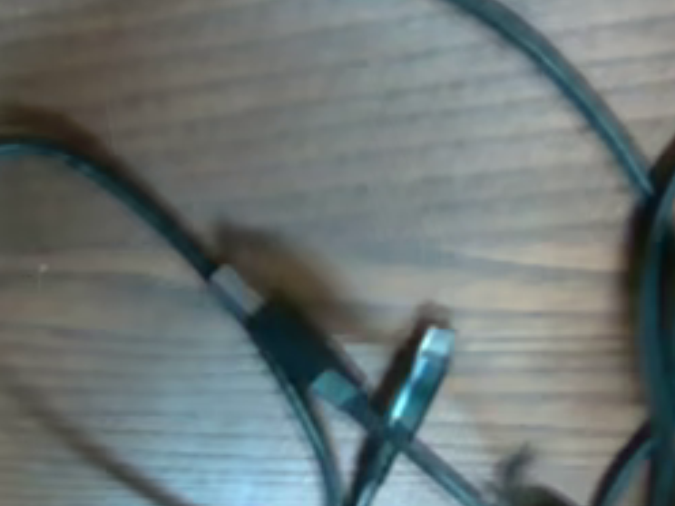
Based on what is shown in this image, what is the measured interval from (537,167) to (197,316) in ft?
0.28

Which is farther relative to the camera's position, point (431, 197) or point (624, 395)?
point (624, 395)

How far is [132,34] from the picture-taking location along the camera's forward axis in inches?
7.25

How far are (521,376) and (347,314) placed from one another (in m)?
0.04

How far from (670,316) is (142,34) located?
0.448 feet

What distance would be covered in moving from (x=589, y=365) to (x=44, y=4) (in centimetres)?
15.0

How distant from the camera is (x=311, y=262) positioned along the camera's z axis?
0.20m

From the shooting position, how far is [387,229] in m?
0.20

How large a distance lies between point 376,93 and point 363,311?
51 millimetres

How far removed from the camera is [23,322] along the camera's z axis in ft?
0.66

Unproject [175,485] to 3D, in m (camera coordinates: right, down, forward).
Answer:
(-0.041, 0.058, 0.221)

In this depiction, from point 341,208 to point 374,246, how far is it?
0.01 metres

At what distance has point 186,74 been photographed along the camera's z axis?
0.19 m

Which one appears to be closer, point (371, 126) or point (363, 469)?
point (371, 126)

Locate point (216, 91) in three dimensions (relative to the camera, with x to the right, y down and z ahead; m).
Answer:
(-0.027, -0.035, 0.190)

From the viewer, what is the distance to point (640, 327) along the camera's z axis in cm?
21.9

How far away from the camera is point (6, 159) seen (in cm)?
18.9

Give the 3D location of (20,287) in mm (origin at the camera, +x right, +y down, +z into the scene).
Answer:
(-74, 8, 199)

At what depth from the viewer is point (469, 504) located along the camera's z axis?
23.1cm

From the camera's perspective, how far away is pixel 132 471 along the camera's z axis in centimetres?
21.8
